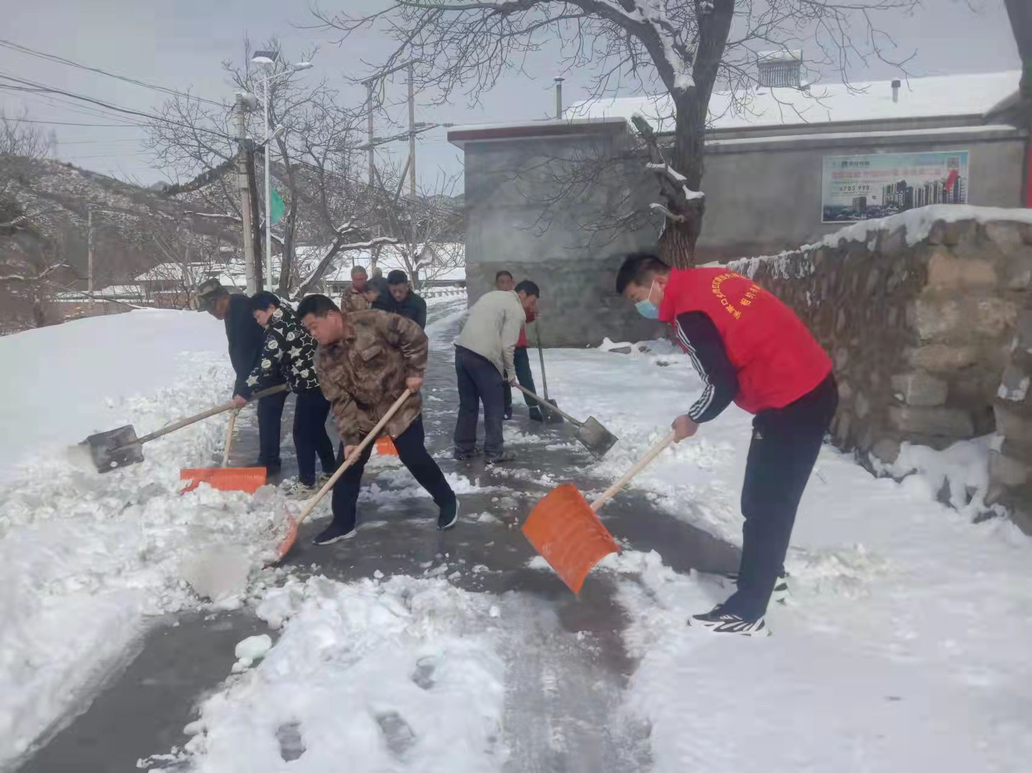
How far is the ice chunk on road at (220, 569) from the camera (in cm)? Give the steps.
Endpoints: (180, 572), (250, 572)
Physical size ≈ 35.0 cm
Apparent size = 250 - 180 = 70 px
Focal length ≈ 720 px
Depth = focal length · physical size / apparent size = 720 · 35.0 / 70 = 360.0 cm
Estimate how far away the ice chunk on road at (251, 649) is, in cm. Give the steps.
Endpoints: (235, 656), (272, 641)
Physical size ≈ 17.1 cm
Apparent size = √((272 - 235)² + (656 - 641)²) = 40 px
Depth = focal length · physical size / apparent size = 720 · 17.1 / 40 = 307.8 cm
